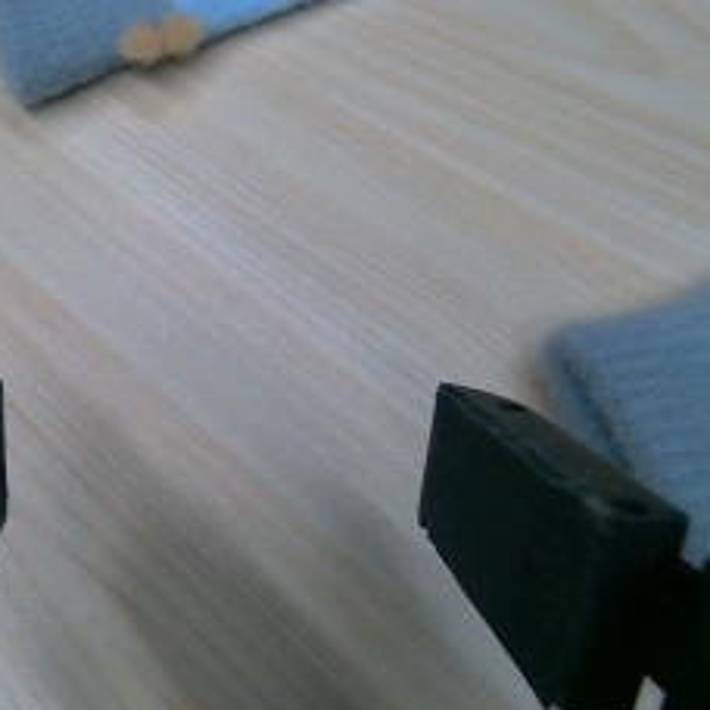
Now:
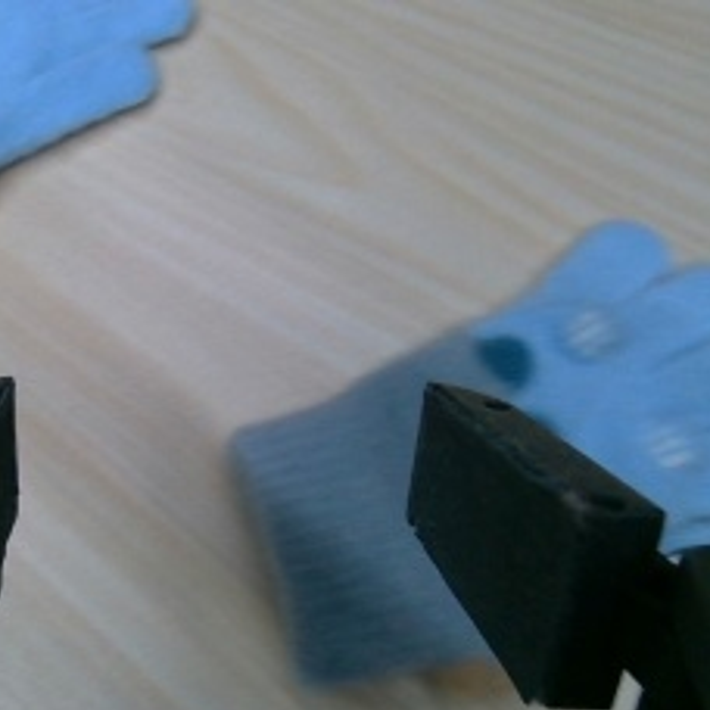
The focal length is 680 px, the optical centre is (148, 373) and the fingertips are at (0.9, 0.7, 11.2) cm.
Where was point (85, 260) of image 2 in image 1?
[322, 140]
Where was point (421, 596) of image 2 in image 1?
out of view
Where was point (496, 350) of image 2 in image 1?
out of view
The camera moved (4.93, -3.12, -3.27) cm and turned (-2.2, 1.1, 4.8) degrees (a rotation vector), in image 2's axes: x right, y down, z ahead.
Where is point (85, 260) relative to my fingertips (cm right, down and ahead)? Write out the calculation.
Same point in image 1: (322, 140)
Lens distortion: small
Without the rotation = (322, 140) rotated by (2.2, -1.1, -4.8) degrees = (289, 98)
Shift in x = 289 - 85 = 204 px
Pixels from centre = 289 - 148 = 141 px
Depth = (focal length * move right - pixels from centre * move ahead) / shift = (680 * 4.93 - 141 * (-3.27)) / 204 = (3352.4 - (-461.07)) / 204 = 3813.47 / 204 = 18.7 cm
Right of the camera = (x - centre x) * depth / focal length = (85 - 148) * 18.7 / 680 = -1.7 cm
Down from the camera = (y - centre y) * depth / focal length = (260 - 373) * 18.7 / 680 = -3.1 cm
Offset = (right, down, depth) - fingertips = (-1.7, -3.1, 18.7) - (0.9, 0.7, 11.2) = (-2.6, -3.8, 7.5) cm
Would the fingertips close on that exact spot? no
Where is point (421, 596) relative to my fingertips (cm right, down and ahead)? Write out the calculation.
Same point in image 1: out of view, so can't triangulate
Depth ~ 13.2 cm
Right of the camera = (x - centre x) * depth / focal length = (421 - 148) * 13.2 / 680 = 5.3 cm
Down from the camera = (y - centre y) * depth / focal length = (596 - 373) * 13.2 / 680 = 4.3 cm
Offset = (right, down, depth) - fingertips = (5.3, 4.3, 13.2) - (0.9, 0.7, 11.2) = (4.4, 3.6, 2.0) cm
Would the fingertips close on that exact spot? no
